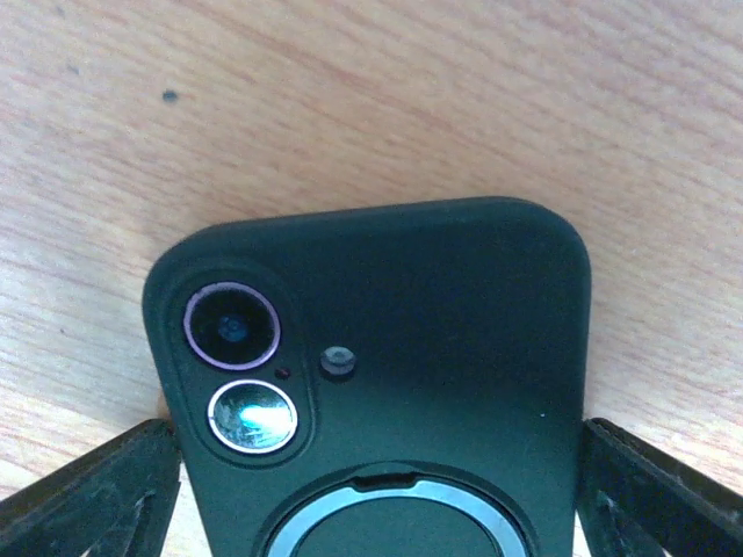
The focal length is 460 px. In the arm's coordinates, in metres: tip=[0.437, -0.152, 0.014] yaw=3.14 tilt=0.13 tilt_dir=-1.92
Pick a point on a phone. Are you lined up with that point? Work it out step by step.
Phone: at (373, 368)
Spot straight below the gripper: (374, 446)
Gap right in the image ≈ -0.001 m
Gap up in the image ≈ 0.023 m
Image right, in the arm's axes = (cos(yaw), sin(yaw)) = (cos(3.14), sin(3.14)) = (-1.000, 0.002)
Image up, in the arm's axes = (-sin(yaw), cos(yaw)) = (-0.002, -1.000)
Move = gap right · image right + gap up · image up = -0.001 · (-1.000, 0.002) + 0.023 · (-0.002, -1.000) = (0.001, -0.023) m
Target = tip + move = (0.437, -0.152) + (0.001, -0.023) = (0.438, -0.175) m
Length of the move = √(0.001² + (-0.023)²) = 0.023 m
Lined up (within 0.02 m)? 0.023 ≥ 0.02, so no
